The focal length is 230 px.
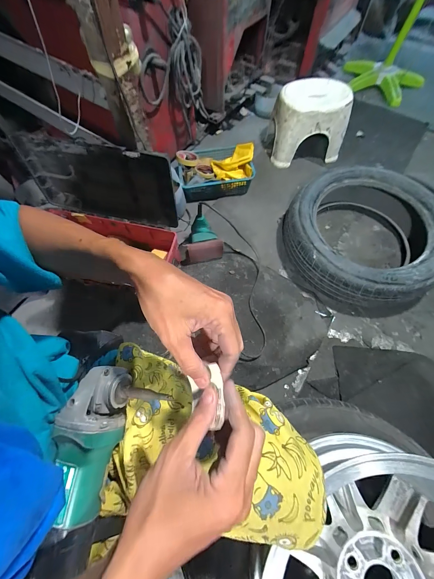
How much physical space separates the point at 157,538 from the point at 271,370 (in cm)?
58.2

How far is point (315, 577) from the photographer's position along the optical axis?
396 mm

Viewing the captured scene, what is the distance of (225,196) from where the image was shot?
3.325ft

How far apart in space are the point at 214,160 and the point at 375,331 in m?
0.91

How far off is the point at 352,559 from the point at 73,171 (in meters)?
1.03

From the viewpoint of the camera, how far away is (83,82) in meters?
0.53

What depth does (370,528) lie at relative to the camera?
40.8 cm

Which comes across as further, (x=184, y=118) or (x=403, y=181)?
(x=184, y=118)

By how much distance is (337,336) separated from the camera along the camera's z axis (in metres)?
0.75

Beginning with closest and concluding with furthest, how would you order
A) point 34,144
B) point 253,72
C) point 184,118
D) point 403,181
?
point 34,144, point 403,181, point 184,118, point 253,72

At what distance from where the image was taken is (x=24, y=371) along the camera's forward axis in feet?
0.91

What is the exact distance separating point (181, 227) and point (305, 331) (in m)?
0.60

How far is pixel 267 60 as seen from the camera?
1.29m

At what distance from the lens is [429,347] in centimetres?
74.7

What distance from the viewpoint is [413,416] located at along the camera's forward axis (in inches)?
25.41

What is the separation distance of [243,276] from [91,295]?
55.5cm

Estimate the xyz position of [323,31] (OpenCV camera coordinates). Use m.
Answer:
(0.508, -1.227, 1.111)

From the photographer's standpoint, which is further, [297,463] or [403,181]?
[403,181]

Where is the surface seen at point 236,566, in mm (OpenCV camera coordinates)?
(33, 475, 401)

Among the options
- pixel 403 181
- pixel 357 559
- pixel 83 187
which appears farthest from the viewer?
pixel 403 181

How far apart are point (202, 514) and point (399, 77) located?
1.99 metres

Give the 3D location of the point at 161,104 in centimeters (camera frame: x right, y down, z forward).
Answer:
(-20.6, -68.6, 87.0)

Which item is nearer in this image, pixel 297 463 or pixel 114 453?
pixel 297 463
